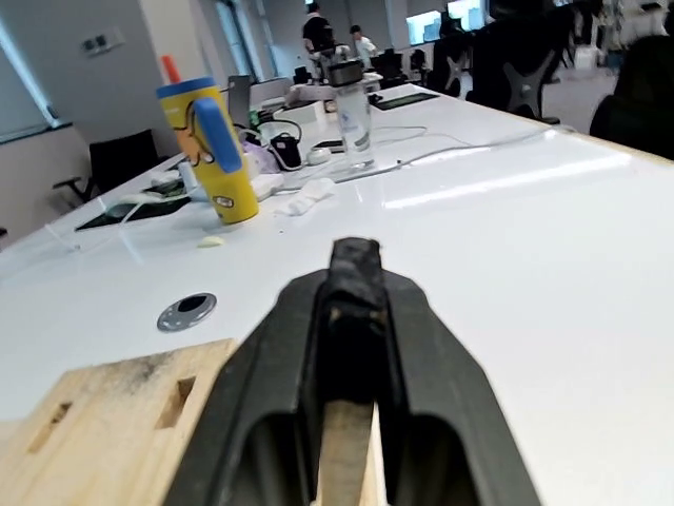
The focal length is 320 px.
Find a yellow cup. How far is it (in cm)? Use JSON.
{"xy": [193, 104], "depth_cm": 41.8}
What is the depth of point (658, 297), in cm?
20.6
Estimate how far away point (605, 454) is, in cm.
14.0
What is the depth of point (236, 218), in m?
0.46
